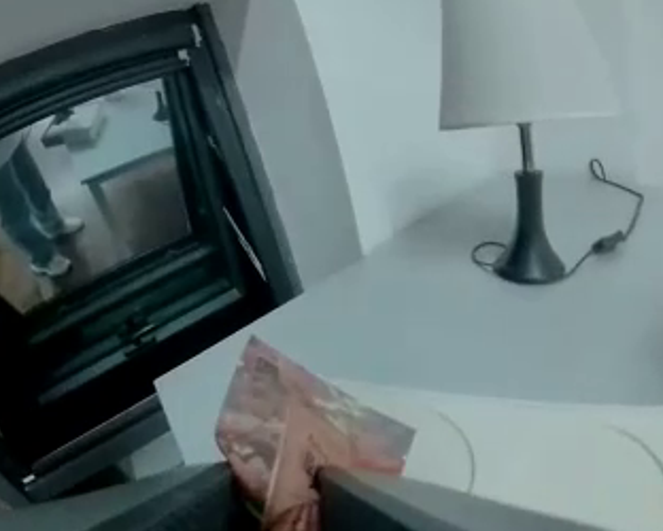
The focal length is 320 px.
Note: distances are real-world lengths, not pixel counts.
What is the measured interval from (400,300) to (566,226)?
33.8 cm

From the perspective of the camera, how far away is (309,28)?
1.497 ft

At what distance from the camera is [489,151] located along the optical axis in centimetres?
83.0

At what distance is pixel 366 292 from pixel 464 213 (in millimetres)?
330

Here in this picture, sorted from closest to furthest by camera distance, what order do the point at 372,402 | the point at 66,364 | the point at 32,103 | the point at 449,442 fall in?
the point at 449,442 → the point at 372,402 → the point at 32,103 → the point at 66,364

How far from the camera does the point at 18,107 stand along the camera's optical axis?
0.403 metres

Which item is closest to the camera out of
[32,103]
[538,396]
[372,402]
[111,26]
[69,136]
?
[372,402]

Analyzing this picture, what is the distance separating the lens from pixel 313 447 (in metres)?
0.098

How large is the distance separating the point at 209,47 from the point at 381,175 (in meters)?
0.468

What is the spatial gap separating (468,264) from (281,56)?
0.460m

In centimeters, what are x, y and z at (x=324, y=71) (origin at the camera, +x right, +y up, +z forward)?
(-0.4, 31.1, 48.4)

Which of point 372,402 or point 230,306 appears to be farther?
point 230,306

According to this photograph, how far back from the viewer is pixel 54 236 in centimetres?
97.2

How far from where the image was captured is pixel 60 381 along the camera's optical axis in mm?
746

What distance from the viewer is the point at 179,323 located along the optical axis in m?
0.951

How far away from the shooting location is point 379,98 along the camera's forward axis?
0.563 m

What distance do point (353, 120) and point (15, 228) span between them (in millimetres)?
1275

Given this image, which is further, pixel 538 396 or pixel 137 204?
pixel 137 204

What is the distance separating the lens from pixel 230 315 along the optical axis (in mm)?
1014

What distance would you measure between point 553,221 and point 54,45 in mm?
970

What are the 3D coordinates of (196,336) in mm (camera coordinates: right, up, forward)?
(-425, -222, 931)

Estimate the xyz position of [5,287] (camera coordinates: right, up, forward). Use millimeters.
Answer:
(-1233, -46, 844)

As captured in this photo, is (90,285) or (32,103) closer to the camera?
(32,103)
